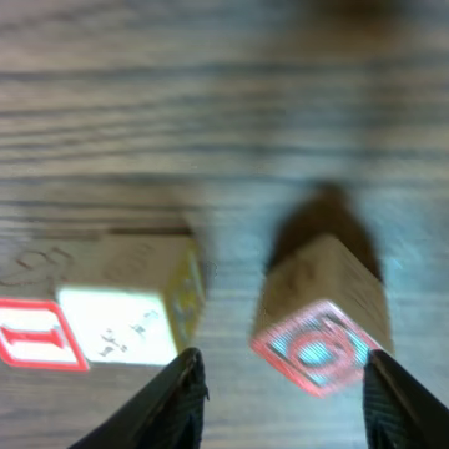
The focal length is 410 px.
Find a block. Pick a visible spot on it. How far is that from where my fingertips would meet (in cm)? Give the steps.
Where the fingertips would meet: pixel (281, 371), depth ≈ 9.5 cm
Block: pixel (323, 323), depth ≈ 10.7 cm
Ahead = object depth - fingertip depth = 10.7 - 9.5 = 1.2 cm
Right of the fingertips ≈ 1.1 cm
Down from the fingertips ≈ -0.8 cm
Total distance = √(ahead² + right² + down²) = √(1.2² + 1.1² + (-0.8)²) = 1.8 cm
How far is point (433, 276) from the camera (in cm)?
13.1
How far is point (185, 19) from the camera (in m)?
0.10
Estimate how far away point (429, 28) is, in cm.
9.4
